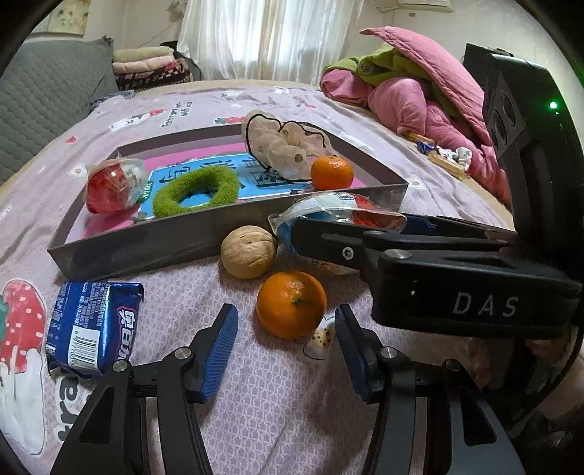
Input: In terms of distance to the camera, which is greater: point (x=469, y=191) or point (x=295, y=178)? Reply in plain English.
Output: Point (x=469, y=191).
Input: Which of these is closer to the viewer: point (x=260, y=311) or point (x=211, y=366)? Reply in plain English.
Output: I'd say point (x=211, y=366).
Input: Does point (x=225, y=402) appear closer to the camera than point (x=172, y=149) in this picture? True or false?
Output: True.
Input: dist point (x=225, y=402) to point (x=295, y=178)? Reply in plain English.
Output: About 194 millimeters.
